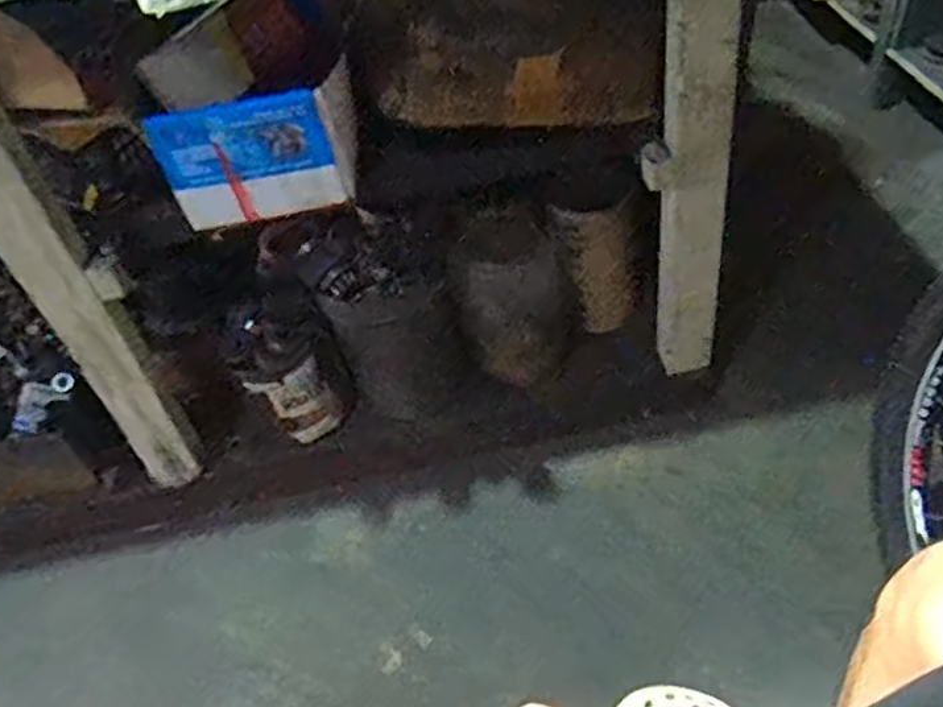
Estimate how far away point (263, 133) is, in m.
0.841
